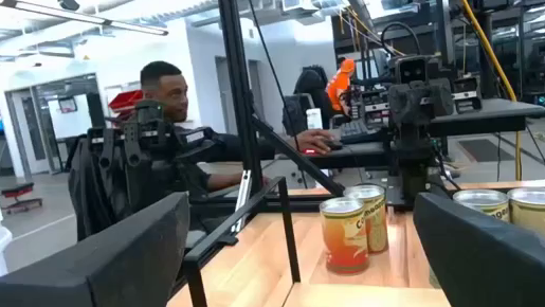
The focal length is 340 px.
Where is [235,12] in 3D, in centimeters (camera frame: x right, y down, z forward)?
(-8.4, -32.1, 77.5)

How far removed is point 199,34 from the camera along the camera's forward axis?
17.007ft

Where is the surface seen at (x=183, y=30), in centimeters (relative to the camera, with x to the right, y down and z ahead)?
(-132.5, -183.8, 508.6)

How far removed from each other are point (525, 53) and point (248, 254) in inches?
192.93

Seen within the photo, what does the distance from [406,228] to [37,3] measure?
15.847ft

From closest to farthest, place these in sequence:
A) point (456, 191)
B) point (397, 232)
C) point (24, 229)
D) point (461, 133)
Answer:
point (397, 232) → point (456, 191) → point (461, 133) → point (24, 229)

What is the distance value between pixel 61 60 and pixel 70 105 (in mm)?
633

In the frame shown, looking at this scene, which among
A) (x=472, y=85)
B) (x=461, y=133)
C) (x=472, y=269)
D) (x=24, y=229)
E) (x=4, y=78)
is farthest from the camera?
(x=4, y=78)

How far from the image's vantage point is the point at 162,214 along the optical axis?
0.287ft

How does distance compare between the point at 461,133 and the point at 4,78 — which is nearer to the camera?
the point at 461,133

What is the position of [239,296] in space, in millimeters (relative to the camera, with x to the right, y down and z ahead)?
(-47, 205, 493)

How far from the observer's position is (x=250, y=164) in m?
0.82

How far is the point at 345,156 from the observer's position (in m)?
1.13

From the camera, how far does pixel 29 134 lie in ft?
15.16

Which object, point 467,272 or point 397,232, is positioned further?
point 397,232

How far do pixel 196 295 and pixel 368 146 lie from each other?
990 millimetres

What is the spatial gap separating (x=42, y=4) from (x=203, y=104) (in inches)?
90.72

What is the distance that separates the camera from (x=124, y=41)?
491.8cm

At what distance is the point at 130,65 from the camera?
195.79 inches

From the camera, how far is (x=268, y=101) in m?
4.76

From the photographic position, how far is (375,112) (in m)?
0.59

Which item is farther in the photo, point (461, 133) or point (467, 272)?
point (461, 133)

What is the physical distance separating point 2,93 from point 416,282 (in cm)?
565.7
